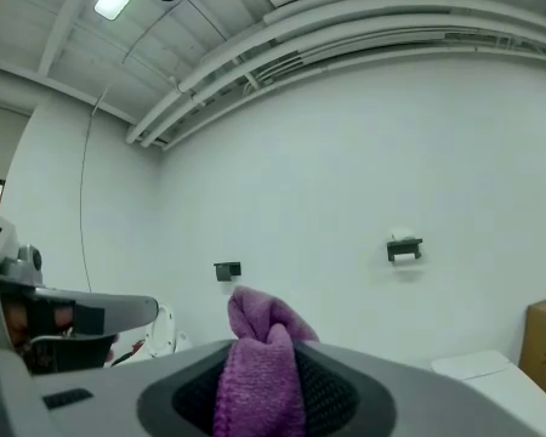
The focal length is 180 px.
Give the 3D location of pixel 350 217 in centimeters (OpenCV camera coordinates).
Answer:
(45.3, -1.1, 104.6)

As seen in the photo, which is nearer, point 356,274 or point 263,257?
point 356,274

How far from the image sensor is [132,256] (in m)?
1.56

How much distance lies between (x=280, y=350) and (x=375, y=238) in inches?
41.33

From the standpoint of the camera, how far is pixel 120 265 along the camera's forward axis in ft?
4.68

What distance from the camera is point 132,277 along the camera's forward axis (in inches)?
58.99

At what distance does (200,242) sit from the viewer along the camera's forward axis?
1516 mm

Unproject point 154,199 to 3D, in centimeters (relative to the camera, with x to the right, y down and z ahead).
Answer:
(-138.4, -25.9, 194.8)

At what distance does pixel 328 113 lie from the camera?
125.7 cm

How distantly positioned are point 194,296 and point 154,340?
497 millimetres

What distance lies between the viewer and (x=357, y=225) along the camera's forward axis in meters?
1.02

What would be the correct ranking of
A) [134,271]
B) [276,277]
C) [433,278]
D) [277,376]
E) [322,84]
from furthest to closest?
[134,271] → [322,84] → [276,277] → [433,278] → [277,376]

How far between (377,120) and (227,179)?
47.18 inches

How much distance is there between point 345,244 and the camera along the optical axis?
1.02 m

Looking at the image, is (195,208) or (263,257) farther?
(195,208)

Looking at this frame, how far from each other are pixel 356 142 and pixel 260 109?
895 mm

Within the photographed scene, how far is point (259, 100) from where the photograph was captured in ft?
5.20

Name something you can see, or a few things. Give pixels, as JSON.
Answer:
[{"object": "cloth", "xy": [259, 408]}]
